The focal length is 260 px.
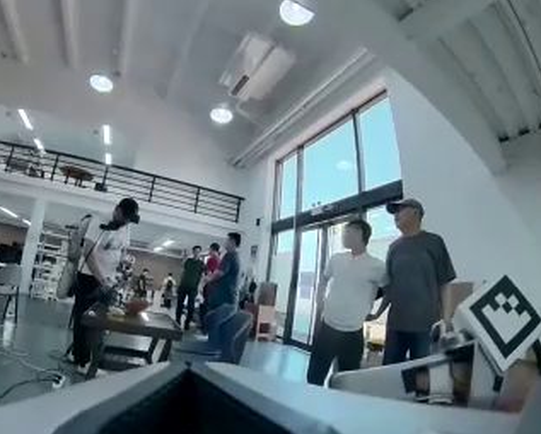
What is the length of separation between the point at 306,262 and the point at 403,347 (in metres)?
3.572

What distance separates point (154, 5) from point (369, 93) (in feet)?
14.011

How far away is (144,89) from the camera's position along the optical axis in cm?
596.3

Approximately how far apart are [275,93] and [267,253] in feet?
12.049

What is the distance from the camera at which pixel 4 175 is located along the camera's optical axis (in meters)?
3.636

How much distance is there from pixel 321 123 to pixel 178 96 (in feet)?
12.486

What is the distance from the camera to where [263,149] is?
656.6cm

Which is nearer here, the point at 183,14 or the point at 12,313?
the point at 12,313

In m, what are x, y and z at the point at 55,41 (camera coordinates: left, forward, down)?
(4.707, 4.112, -4.453)

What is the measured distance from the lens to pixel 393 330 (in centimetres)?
172.9

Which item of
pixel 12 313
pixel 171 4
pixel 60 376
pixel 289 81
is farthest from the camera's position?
pixel 289 81

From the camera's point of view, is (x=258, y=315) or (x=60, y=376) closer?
(x=60, y=376)

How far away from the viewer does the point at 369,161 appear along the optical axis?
4489mm

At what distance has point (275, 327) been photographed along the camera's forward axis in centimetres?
517.6

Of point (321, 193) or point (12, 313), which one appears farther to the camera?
point (321, 193)

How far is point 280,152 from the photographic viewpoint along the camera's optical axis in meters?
6.299

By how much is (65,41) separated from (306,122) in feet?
19.056

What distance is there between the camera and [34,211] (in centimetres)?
395.7

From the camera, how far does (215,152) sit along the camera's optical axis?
7010 mm

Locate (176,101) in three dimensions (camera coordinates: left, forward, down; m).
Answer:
(2.406, 6.494, -3.244)

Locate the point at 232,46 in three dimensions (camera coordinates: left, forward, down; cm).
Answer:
(58.8, 498.2, -359.4)

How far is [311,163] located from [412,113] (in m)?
2.518

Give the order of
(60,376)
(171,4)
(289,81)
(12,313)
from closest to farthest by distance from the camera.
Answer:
(60,376), (12,313), (171,4), (289,81)
